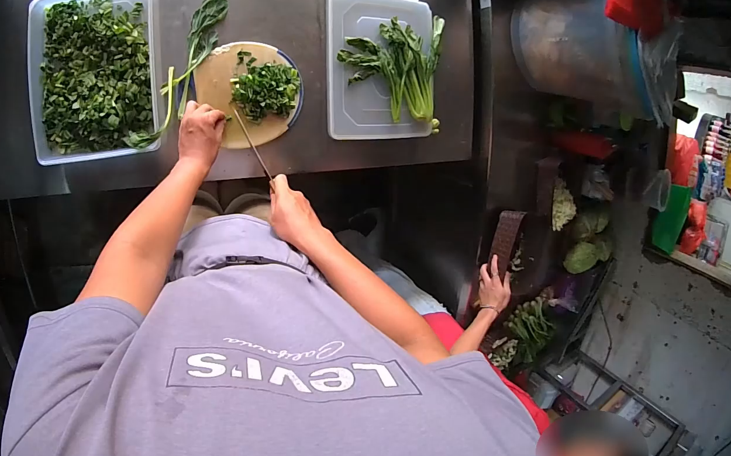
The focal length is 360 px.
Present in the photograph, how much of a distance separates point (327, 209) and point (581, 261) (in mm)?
1131

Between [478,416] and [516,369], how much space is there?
54.10 inches

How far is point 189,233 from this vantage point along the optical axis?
584mm

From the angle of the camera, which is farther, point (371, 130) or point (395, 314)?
point (371, 130)

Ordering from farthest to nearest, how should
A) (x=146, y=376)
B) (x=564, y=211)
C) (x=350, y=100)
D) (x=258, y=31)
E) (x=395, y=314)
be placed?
(x=564, y=211) → (x=350, y=100) → (x=258, y=31) → (x=395, y=314) → (x=146, y=376)

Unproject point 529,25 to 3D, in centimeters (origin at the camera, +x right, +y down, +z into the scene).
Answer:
(47.1, -52.0, 78.8)

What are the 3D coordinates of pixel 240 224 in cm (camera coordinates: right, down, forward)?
(-21.5, -0.4, 59.8)

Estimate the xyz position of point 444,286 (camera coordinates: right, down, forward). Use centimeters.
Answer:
(28.1, 20.9, 123.9)

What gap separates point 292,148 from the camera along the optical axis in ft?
2.592

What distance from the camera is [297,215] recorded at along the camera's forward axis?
1.995ft

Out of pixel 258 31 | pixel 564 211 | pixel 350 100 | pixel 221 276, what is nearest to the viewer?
pixel 221 276

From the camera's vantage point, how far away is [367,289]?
0.545 meters

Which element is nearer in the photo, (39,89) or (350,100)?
(39,89)

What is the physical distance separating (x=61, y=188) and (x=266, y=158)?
1.125 m

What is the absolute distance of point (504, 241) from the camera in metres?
0.976

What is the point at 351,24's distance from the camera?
71.5 centimetres

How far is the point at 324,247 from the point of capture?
584mm

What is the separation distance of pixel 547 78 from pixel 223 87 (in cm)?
85.6

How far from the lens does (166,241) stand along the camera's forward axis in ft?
1.407

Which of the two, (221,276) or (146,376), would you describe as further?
(221,276)

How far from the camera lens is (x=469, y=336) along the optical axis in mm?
885

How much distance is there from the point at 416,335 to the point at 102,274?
1.353 ft

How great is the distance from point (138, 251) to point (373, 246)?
146.7 cm
